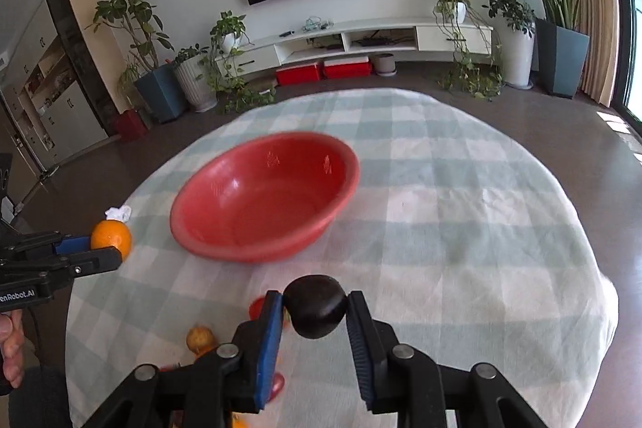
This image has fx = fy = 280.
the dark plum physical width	1.1 inches
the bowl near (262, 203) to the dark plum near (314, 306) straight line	9.2 inches
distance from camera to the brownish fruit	7.9 inches
